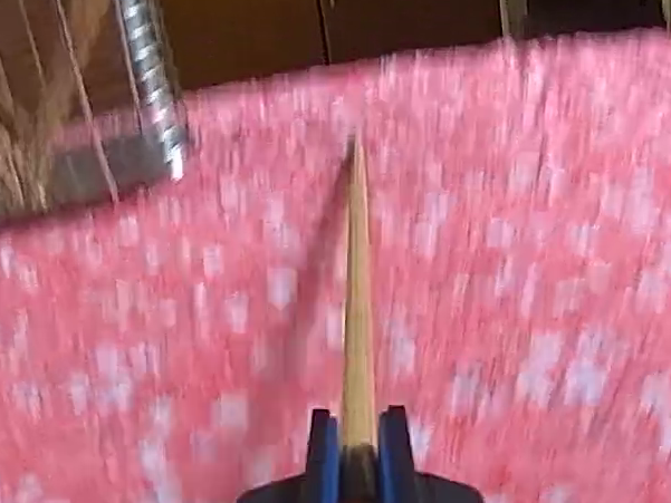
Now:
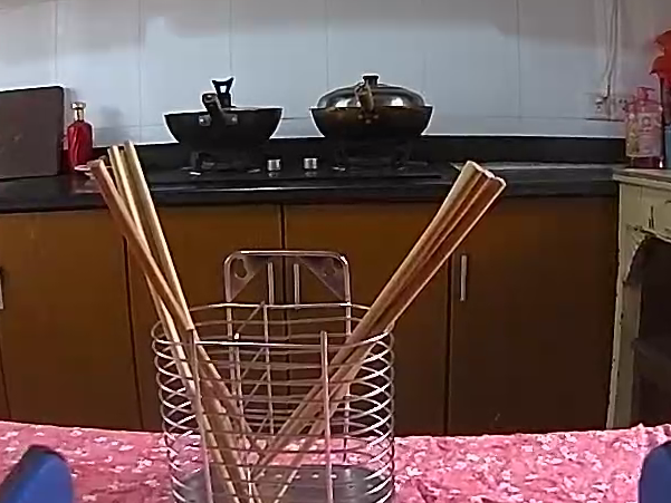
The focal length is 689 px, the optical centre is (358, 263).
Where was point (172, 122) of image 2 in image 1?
out of view
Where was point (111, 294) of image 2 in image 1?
out of view
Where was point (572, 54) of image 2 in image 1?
out of view
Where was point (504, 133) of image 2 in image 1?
out of view
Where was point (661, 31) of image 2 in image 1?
out of view
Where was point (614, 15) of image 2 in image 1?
out of view
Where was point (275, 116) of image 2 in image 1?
out of view
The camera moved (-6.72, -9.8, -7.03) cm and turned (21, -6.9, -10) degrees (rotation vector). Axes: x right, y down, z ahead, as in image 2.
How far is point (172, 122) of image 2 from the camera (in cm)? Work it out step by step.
Match in image 1: out of view, so can't triangulate
Estimated depth ≈ 170.8 cm
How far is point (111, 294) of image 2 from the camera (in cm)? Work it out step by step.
Match in image 1: out of view, so can't triangulate
Estimated depth ≈ 156.3 cm
